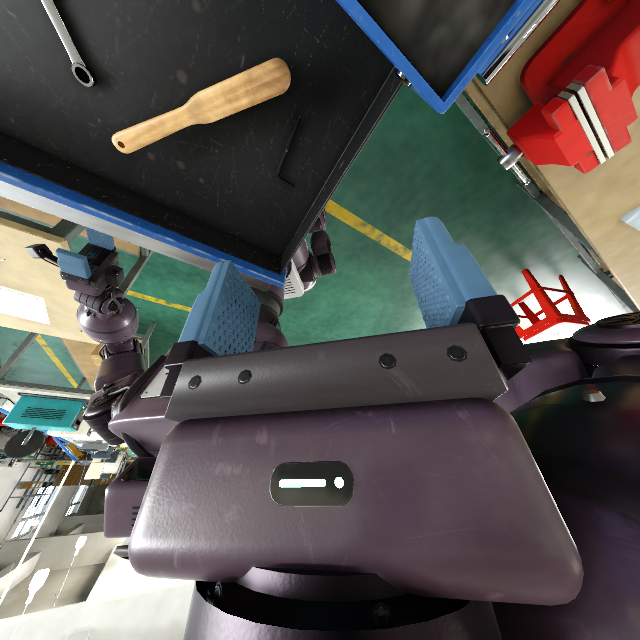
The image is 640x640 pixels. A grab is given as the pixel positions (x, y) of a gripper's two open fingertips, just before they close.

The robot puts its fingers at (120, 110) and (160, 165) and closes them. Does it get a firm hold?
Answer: No

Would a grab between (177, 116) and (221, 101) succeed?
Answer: No

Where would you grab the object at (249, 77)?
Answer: [[187, 82], [212, 129]]

